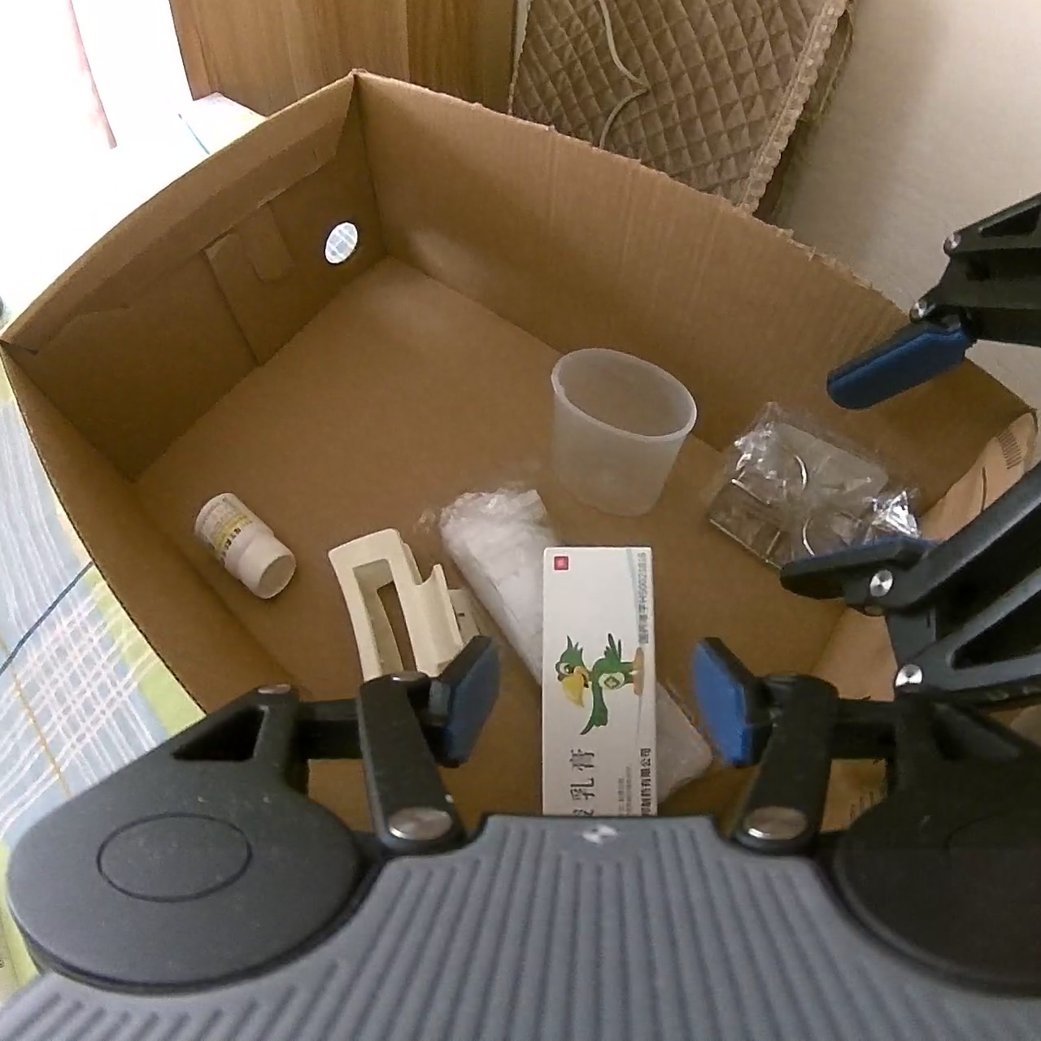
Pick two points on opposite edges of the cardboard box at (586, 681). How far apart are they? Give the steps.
Physical size ≈ 3.8 cm
Opposite edges: (543, 682), (656, 681)
Size in pixels = √((656 - 543)² + (682 - 681)²) = 113 px
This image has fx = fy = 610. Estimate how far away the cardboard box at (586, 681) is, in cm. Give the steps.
Depth = focal length × physical size / size in pixels = 610 × 3.8 / 113 = 20.5 cm
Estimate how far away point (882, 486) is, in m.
0.229
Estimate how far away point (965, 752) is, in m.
0.074
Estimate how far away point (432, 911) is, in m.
0.045
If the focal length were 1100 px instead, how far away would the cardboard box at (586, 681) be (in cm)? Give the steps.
Depth = focal length × physical size / size in pixels = 1100 × 3.8 / 113 = 37.0 cm
